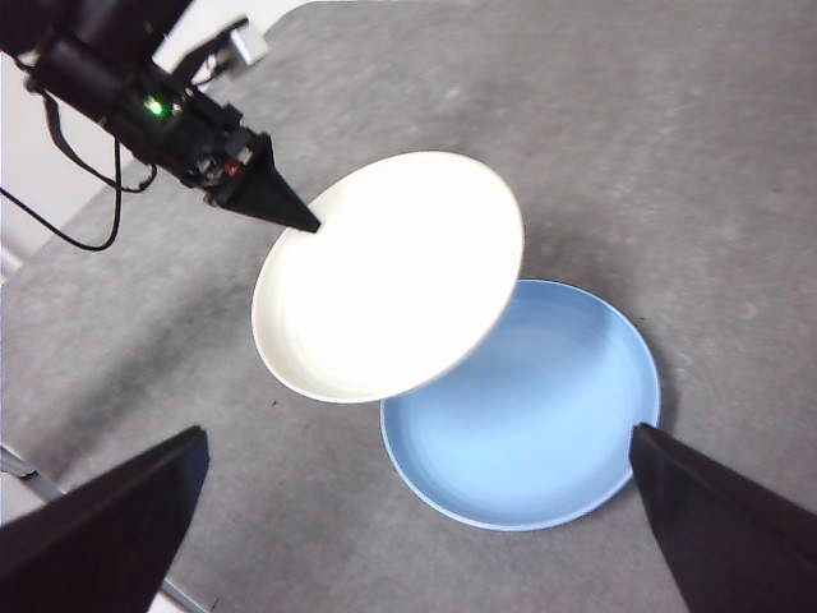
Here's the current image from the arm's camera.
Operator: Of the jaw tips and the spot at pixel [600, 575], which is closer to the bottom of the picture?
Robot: The spot at pixel [600, 575]
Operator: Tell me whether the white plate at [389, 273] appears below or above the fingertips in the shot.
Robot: Above
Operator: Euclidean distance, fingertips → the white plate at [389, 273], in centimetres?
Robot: About 28.9 cm
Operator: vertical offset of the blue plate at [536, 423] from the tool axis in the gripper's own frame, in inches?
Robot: 6.3 in down
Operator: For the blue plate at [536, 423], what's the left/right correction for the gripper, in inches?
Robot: 3.3 in right
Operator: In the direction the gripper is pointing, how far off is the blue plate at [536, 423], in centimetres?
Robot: About 25.3 cm
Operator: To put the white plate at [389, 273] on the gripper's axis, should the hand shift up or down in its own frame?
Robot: Down
